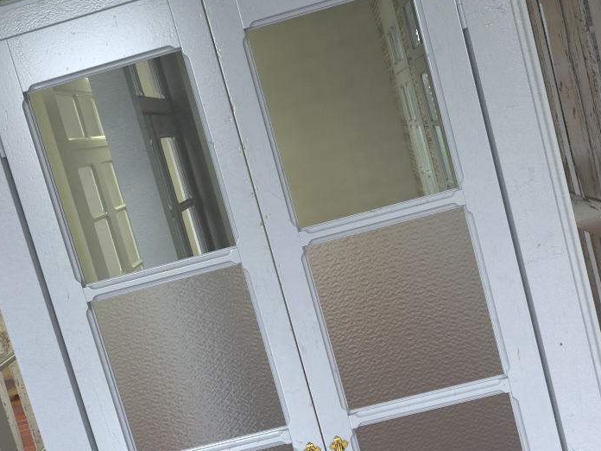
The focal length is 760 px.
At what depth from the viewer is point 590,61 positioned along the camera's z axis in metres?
2.05

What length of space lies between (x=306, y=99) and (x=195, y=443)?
0.82 m

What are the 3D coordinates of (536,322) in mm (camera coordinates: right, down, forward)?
(516, 212, 1682)

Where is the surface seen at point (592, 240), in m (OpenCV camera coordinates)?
(0.93, 0.05, 2.44)

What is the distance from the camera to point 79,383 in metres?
1.74

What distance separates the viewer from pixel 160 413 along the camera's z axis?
176 cm

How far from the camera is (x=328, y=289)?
170cm

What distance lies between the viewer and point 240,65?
5.34 feet

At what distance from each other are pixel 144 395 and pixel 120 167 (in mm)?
525

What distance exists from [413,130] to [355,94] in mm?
146

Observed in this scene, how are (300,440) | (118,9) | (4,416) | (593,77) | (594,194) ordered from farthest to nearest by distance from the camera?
(4,416)
(594,194)
(593,77)
(300,440)
(118,9)

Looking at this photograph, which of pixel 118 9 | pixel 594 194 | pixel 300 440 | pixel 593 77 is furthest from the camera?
pixel 594 194

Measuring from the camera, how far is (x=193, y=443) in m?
1.76

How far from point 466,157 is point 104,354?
92 centimetres

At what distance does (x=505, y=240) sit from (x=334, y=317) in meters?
0.41

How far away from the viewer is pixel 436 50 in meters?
1.61

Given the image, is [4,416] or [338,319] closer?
[338,319]

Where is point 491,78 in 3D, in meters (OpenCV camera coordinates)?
(0.40, -0.31, 1.60)

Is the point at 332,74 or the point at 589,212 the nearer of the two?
the point at 332,74

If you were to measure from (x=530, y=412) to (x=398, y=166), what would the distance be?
2.04 feet

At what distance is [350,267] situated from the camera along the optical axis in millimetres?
1694

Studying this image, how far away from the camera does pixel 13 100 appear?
1.66m

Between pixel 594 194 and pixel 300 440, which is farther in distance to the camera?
pixel 594 194
